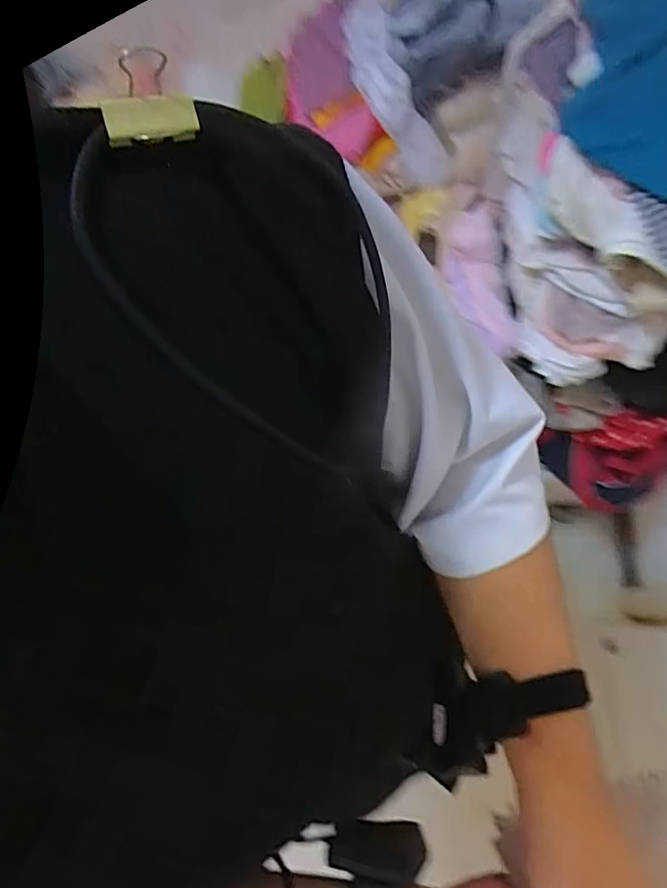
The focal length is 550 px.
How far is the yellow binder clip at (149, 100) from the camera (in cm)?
19.9
